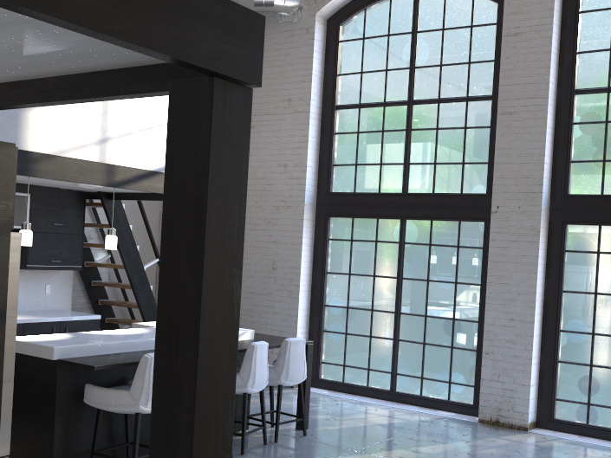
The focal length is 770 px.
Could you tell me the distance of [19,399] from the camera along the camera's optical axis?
18.9 feet

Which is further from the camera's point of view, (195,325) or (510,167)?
(510,167)

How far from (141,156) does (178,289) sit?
5097 millimetres

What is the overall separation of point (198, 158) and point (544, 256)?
678cm

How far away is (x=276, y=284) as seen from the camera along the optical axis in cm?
991

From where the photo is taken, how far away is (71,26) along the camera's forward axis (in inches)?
63.8

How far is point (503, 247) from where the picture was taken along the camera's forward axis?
8.20m

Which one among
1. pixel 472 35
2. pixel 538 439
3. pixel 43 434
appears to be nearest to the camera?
pixel 43 434

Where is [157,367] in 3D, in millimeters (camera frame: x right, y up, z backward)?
(-394, -369, -2039)

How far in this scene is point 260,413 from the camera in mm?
7307

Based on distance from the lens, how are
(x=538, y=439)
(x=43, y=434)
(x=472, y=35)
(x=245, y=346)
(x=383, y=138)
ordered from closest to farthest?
(x=43, y=434), (x=245, y=346), (x=538, y=439), (x=472, y=35), (x=383, y=138)

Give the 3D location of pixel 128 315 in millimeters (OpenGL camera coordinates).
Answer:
(-2417, -1188, -10513)

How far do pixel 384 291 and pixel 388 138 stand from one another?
6.13 ft

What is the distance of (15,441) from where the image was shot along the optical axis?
578 centimetres

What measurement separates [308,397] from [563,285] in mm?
2988

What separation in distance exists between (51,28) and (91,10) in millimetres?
377

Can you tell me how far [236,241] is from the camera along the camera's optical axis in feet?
6.78

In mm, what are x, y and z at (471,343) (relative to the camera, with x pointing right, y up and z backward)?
(1888, -1305, -8686)

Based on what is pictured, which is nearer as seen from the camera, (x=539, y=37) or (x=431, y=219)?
(x=539, y=37)

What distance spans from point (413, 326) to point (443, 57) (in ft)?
10.5

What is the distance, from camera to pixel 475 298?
8683 millimetres

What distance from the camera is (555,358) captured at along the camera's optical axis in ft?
26.5

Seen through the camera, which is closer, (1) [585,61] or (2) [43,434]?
(2) [43,434]
